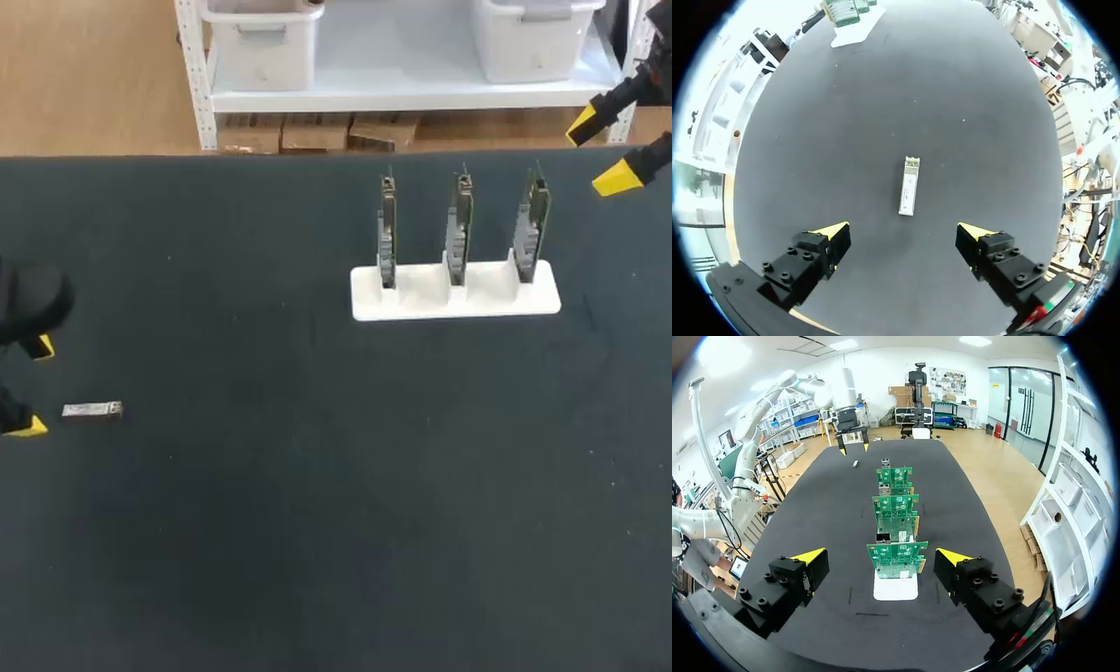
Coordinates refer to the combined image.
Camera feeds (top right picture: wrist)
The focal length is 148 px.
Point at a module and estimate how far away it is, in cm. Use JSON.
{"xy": [909, 185], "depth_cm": 13.8}
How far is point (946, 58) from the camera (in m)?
0.175
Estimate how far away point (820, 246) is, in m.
0.062
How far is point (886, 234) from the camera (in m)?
0.138
